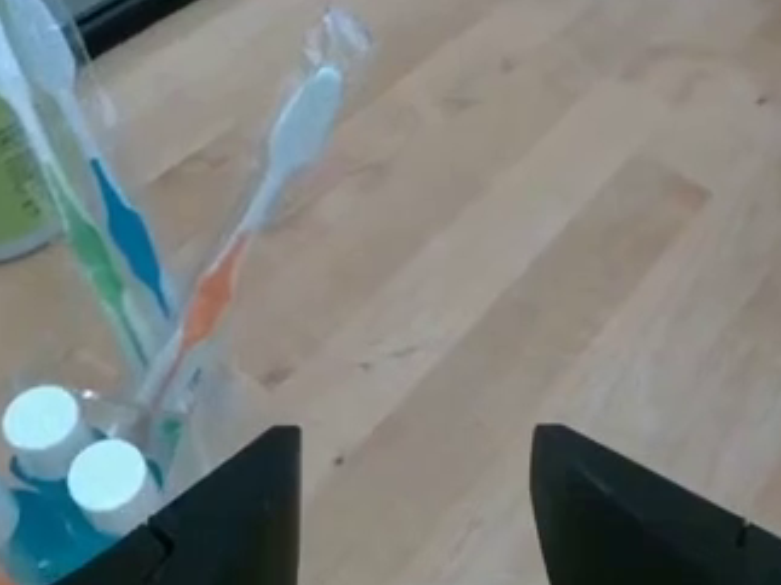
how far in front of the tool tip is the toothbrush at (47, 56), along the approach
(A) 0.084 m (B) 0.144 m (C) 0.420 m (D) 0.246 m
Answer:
B
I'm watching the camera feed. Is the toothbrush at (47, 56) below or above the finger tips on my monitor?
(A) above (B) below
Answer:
A
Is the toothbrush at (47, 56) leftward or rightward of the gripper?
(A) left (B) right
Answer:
A
